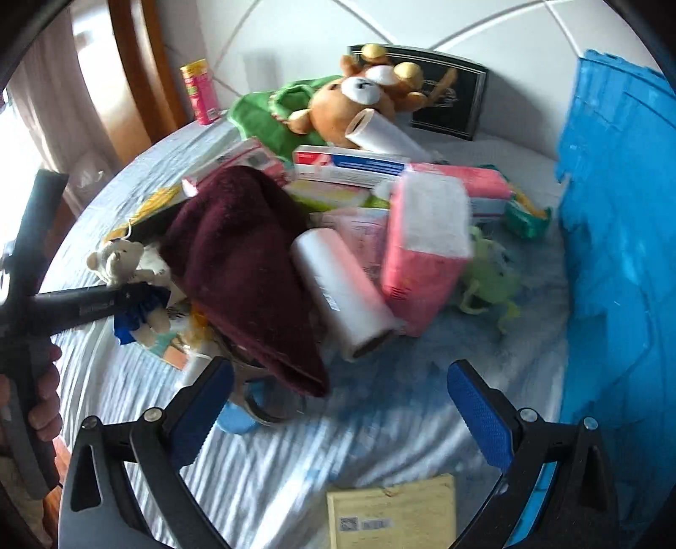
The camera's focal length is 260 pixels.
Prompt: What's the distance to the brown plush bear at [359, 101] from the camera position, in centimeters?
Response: 25.7 cm

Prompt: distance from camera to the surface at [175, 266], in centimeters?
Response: 18.6 cm

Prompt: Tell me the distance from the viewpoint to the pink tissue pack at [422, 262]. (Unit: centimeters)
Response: 14.1 cm

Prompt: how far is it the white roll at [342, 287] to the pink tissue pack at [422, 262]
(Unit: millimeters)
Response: 58 mm

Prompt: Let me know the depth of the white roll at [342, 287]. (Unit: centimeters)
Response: 17.5 cm

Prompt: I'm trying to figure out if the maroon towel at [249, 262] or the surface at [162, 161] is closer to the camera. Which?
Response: The maroon towel at [249, 262]

